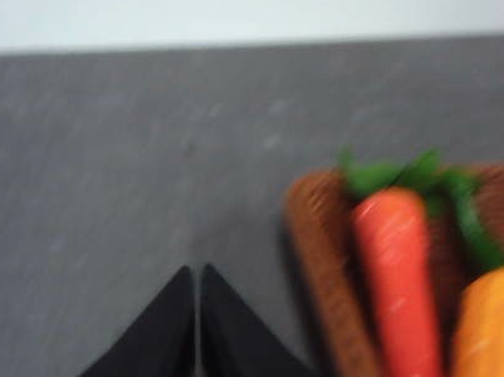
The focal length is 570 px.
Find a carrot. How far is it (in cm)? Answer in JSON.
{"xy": [391, 219], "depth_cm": 31.8}
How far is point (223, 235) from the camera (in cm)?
41.7
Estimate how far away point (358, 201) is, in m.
0.357
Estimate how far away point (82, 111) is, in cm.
60.4
